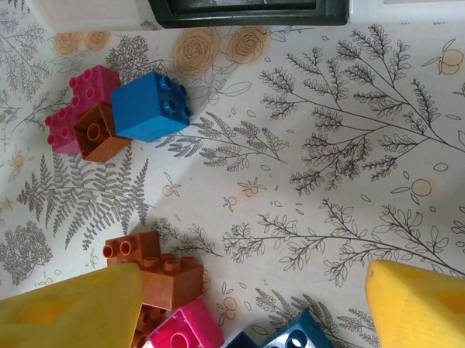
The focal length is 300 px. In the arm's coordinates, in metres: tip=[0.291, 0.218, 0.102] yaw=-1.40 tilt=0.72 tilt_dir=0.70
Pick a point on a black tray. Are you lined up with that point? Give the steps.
Black tray: pixel (241, 11)
Going straight down, the gripper lands at: (315, 246)
Error right in the picture ≈ -0.026 m
Error up in the picture ≈ 0.131 m
Picture right, in the arm's axes = (cos(yaw), sin(yaw)) = (cos(-1.40), sin(-1.40)) = (0.170, -0.985)
Picture up, in the arm's axes = (-sin(yaw), cos(yaw)) = (0.985, 0.170)
Move = error right × picture right + error up × picture up = -0.026 × (0.170, -0.985) + 0.131 × (0.985, 0.170) = (0.125, 0.048) m
Goal = tip + move = (0.291, 0.218) + (0.125, 0.048) = (0.416, 0.266) m
Distance to move = √(0.125² + 0.048²) = 0.134 m
Lined up (within 0.02 m)? 0.134 ≥ 0.02, so no
